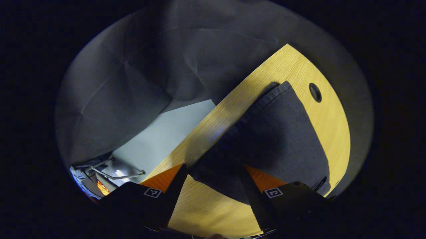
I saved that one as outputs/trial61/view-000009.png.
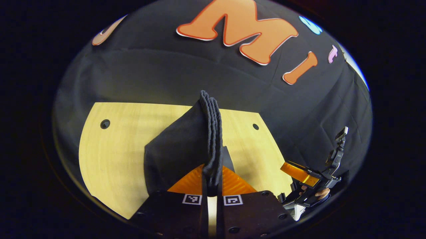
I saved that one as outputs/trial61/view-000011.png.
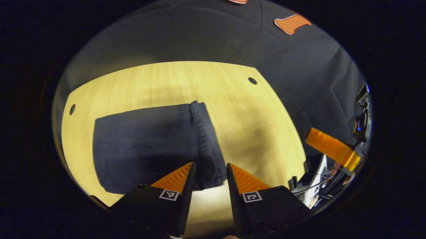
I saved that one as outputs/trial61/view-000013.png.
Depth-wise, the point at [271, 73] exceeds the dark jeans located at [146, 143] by 38.8 cm.
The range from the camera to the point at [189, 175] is 9.7 cm.
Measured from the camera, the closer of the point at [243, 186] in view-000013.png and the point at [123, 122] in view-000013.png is the point at [243, 186] in view-000013.png.
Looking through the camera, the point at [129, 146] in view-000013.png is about 15.4 cm away.
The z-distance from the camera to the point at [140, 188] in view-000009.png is 6.3 cm.
